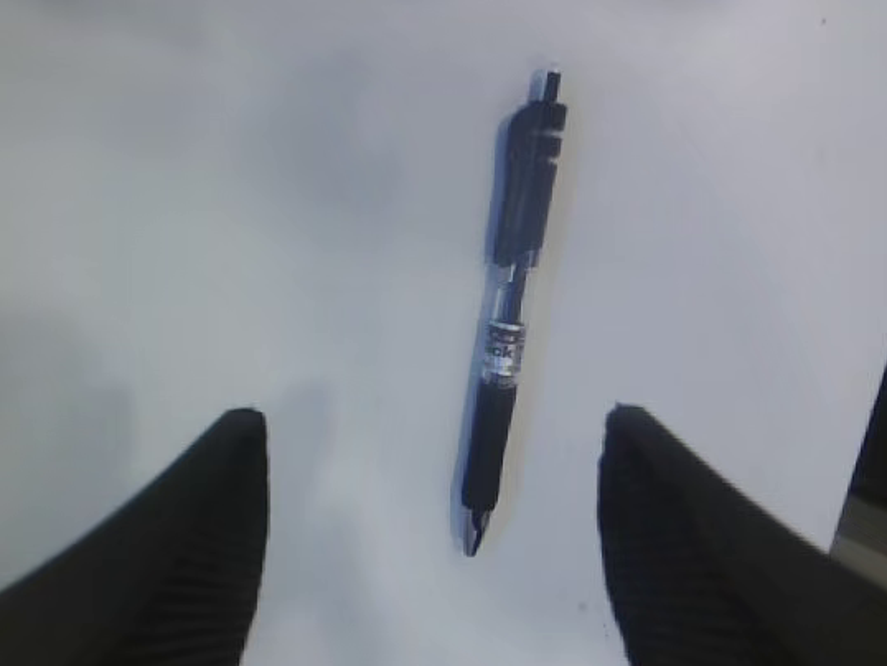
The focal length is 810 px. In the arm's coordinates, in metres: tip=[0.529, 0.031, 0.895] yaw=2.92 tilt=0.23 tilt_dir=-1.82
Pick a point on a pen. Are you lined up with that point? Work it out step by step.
Pen: at (535, 132)
Where the gripper would land: (426, 306)
Error right in the image ≈ 0.031 m
Error up in the image ≈ 0.051 m
Image right, in the arm's axes = (cos(yaw), sin(yaw)) = (cos(2.92), sin(2.92)) = (-0.976, 0.220)
Image up, in the arm's axes = (-sin(yaw), cos(yaw)) = (-0.220, -0.976)
Move = error right * image right + error up * image up = 0.031 * (-0.976, 0.220) + 0.051 * (-0.220, -0.976) = (-0.041, -0.043) m
Goal = tip + move = (0.529, 0.031) + (-0.041, -0.043) = (0.488, -0.012) m
Distance to move = sqrt((-0.041)^2 + (-0.043)^2) = 0.059 m
Lined up (within 0.02 m)? 0.059 >= 0.02, so no
